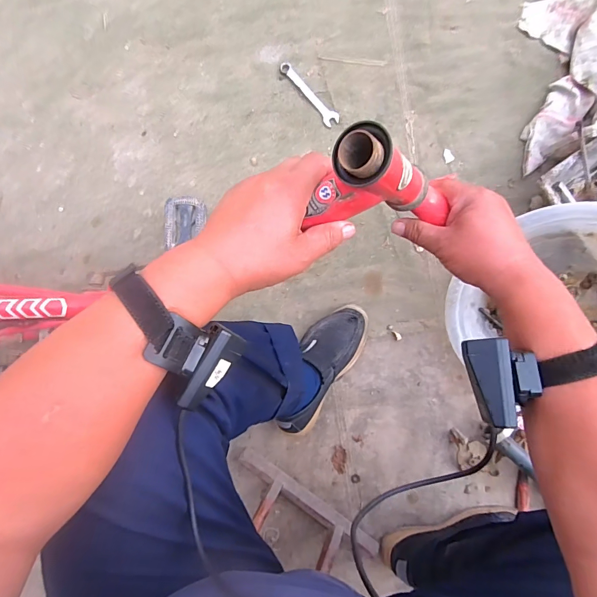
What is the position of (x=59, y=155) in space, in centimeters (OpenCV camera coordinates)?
(-46.2, -27.5, 73.6)

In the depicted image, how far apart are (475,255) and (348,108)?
538 mm

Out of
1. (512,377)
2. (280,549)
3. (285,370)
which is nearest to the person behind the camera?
(512,377)

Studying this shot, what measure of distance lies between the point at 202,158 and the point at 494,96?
0.565 m

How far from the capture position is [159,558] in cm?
29.3

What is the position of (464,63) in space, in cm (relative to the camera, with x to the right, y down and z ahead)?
(31.0, -43.7, 73.5)

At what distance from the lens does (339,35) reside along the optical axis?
2.418 feet

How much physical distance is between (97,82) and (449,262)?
29.74 inches

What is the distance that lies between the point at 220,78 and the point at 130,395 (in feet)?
2.288

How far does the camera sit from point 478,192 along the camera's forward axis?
0.344m

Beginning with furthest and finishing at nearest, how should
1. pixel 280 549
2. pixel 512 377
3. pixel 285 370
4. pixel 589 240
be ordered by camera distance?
pixel 280 549 > pixel 589 240 > pixel 285 370 > pixel 512 377

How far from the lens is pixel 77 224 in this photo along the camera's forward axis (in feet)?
2.431

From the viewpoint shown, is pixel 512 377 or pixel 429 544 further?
pixel 429 544

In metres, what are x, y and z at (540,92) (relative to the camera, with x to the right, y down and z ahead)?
(0.448, -0.379, 0.726)

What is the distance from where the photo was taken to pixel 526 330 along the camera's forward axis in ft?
0.967

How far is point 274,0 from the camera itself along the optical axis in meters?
0.731

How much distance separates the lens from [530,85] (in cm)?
72.8

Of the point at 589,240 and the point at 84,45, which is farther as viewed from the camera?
the point at 84,45

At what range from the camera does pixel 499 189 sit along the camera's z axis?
29.90 inches

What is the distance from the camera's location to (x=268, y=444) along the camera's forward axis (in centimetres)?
73.6

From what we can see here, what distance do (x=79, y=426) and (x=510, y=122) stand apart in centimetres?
85.1

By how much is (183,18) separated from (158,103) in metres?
0.161

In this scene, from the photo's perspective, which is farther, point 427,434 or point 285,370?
point 427,434
